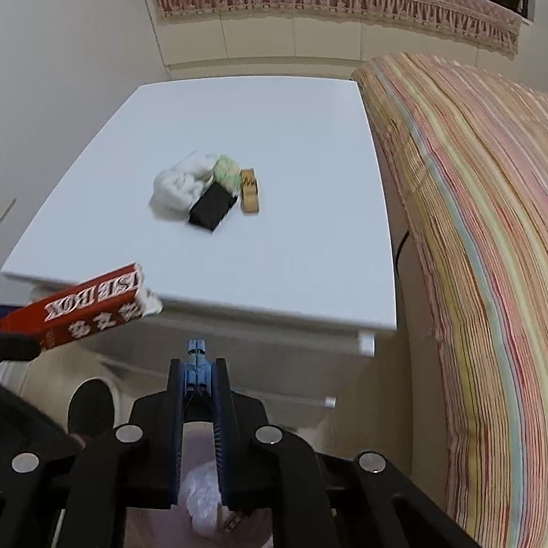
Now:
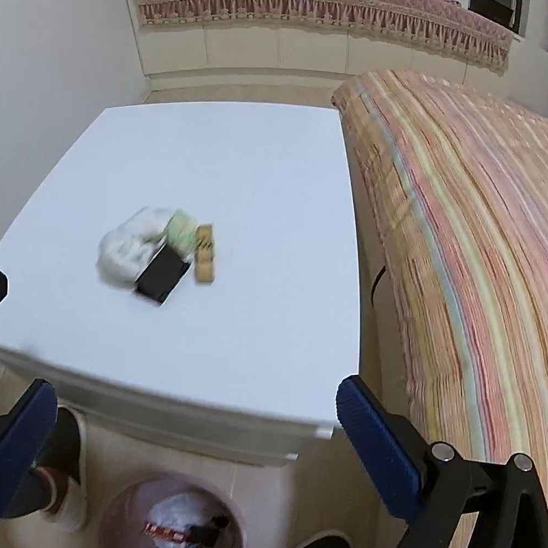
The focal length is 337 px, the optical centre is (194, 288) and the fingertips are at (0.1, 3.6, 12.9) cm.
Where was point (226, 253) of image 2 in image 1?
[267, 191]
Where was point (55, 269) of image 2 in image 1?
[109, 211]
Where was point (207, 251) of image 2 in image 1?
[251, 187]
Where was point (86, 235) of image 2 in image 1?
[134, 184]
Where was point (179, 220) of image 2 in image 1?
[224, 163]
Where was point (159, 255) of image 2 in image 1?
[209, 190]
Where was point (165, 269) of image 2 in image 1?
[215, 202]
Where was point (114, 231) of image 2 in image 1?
[167, 170]
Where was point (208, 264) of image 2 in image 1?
[254, 197]
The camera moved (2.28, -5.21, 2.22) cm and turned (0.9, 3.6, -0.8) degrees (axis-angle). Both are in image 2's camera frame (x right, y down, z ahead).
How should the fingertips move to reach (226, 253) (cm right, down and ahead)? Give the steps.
In image 1: (267, 191)
Lens distortion: too large to triangulate
Estimated depth ≈ 26.1 cm
Right of the camera = (x - centre x) * depth / focal length = (226 - 194) * 26.1 / 337 = 2.5 cm
Down from the camera = (y - centre y) * depth / focal length = (253 - 288) * 26.1 / 337 = -2.7 cm
Offset = (right, down, depth) - fingertips = (2.5, -2.7, 26.1) - (0.1, 3.6, 12.9) = (2.4, -6.3, 13.2) cm
Would the fingertips close on that exact spot? no
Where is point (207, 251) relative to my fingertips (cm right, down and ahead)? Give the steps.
In image 1: (251, 187)
Lens distortion: too large to triangulate
Estimated depth ≈ 25.5 cm
Right of the camera = (x - centre x) * depth / focal length = (207 - 194) * 25.5 / 337 = 1.0 cm
Down from the camera = (y - centre y) * depth / focal length = (251 - 288) * 25.5 / 337 = -2.8 cm
Offset = (right, down, depth) - fingertips = (1.0, -2.8, 25.5) - (0.1, 3.6, 12.9) = (0.9, -6.4, 12.6) cm
Would the fingertips close on that exact spot? no
